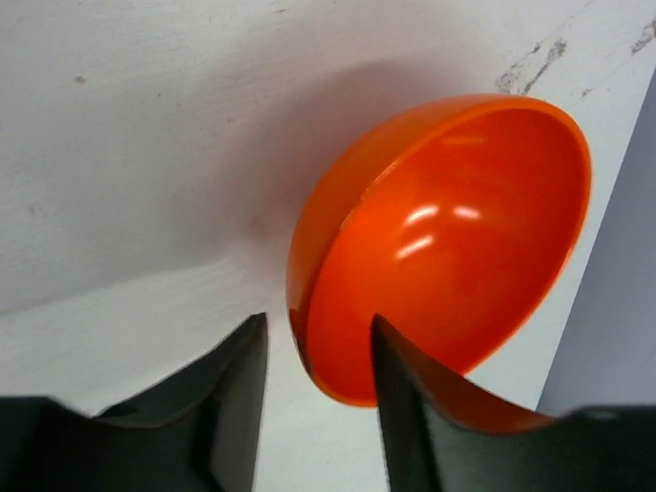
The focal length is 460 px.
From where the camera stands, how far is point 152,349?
0.174 meters

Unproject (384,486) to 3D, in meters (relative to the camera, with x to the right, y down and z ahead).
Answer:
(0.044, 0.188, 0.355)

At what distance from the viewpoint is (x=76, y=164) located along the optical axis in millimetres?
127

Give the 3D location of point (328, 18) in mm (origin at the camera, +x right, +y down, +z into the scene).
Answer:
(0, -69, 139)

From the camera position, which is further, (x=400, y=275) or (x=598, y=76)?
(x=598, y=76)

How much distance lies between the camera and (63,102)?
117 millimetres

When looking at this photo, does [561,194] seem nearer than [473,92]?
Yes

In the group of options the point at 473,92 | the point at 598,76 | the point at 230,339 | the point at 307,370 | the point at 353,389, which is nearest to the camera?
the point at 230,339

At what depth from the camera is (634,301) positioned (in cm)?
35.2

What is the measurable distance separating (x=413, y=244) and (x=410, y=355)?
0.087 m

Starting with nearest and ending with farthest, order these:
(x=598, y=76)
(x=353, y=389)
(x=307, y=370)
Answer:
(x=307, y=370) → (x=353, y=389) → (x=598, y=76)

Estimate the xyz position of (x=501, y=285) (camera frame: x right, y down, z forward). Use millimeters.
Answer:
(70, 16, 185)

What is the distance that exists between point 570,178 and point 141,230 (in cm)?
14.2

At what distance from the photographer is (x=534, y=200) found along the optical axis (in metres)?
0.167

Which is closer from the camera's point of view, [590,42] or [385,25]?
[385,25]

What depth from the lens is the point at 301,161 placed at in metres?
0.161

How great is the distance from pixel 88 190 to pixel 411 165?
0.346ft

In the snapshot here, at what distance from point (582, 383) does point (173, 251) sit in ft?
1.358

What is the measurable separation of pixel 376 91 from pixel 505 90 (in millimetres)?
65

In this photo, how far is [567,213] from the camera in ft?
0.540

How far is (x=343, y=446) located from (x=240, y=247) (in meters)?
0.178

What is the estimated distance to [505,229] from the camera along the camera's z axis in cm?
17.9

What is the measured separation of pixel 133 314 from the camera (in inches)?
6.37
